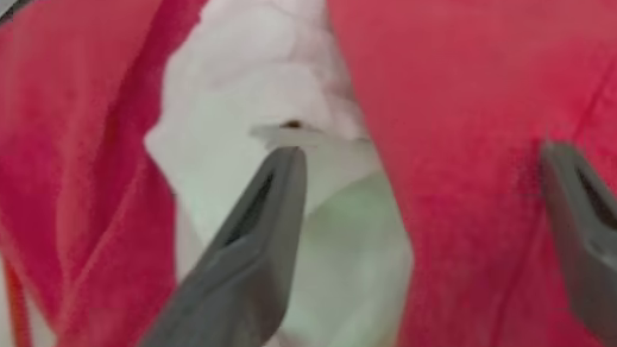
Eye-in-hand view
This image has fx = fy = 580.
- What depth does the camera see pixel (94, 103) at? Reply in plain English.
- Approximately 15.5 cm.
- What's the camera's distance to pixel (408, 94)? Reply in plain English.
- I'd estimate 12.0 cm.
- Depth reading at pixel (422, 25)? Reply in plain English.
- 14.0 cm or so.
- Does pixel (276, 180) lie farther from the camera than pixel (433, 2)?
- No
- Depth of pixel (74, 109) from the viewer? Reply in plain English.
- It's roughly 15.6 cm from the lens.
